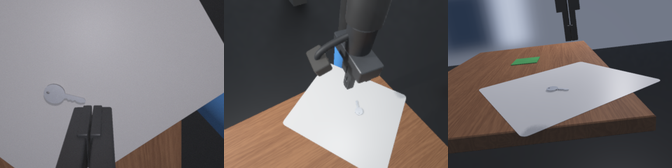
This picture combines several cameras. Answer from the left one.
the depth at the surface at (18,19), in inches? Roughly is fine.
8 inches.

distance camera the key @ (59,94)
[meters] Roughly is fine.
0.24 meters.

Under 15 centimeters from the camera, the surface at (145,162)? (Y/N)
N.

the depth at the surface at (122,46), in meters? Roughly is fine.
0.23 meters.

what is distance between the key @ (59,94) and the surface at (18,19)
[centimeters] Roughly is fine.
10 centimeters.

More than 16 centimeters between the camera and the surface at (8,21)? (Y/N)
Y.

